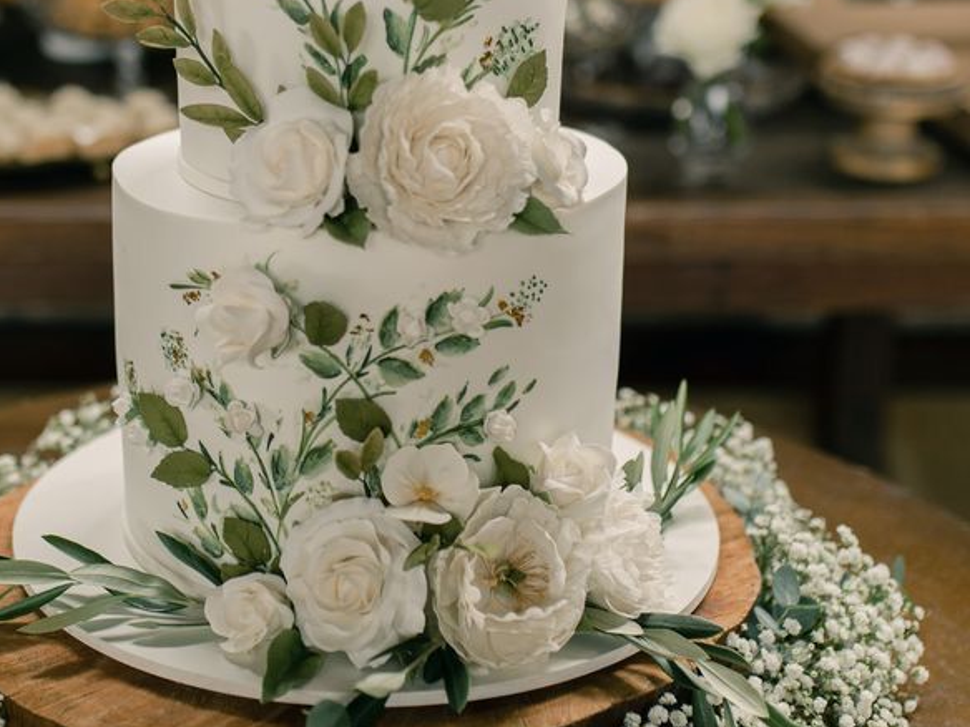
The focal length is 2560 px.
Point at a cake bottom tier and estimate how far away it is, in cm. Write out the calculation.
Pixel: (339, 349)
Endpoints: (120, 370), (618, 316)
Size in the image = √((618 - 120)² + (370 - 316)²) = 501 px
Real size ≈ 19.8 cm
Depth = focal length × real size / size in the image = 2560 × 19.8 / 501 = 101.2 cm
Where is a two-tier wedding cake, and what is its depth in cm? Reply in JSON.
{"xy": [371, 233], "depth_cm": 97.9}
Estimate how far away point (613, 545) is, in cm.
102.3
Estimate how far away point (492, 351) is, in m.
1.008
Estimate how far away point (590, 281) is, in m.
1.031
